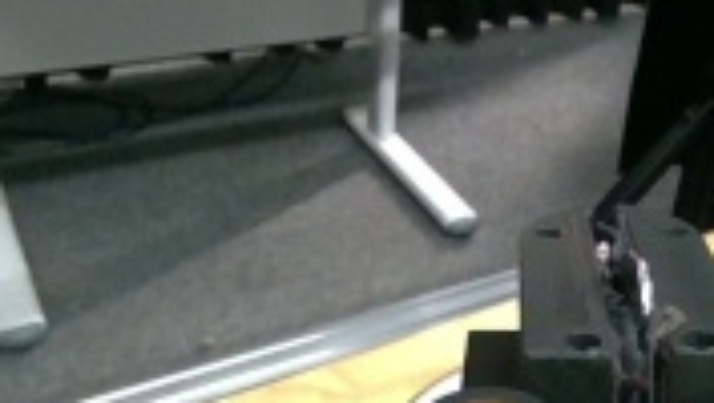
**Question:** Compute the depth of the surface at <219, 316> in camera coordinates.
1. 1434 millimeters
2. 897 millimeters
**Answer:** 1.

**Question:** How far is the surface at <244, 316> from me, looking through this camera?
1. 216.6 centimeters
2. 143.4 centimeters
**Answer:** 2.

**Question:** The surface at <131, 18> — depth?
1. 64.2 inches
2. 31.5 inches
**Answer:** 1.

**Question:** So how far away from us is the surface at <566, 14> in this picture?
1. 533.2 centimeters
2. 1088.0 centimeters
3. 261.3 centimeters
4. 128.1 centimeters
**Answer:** 3.

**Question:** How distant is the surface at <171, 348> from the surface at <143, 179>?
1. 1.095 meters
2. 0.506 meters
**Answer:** 2.

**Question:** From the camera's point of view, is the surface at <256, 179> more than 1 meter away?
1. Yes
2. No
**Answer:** 1.

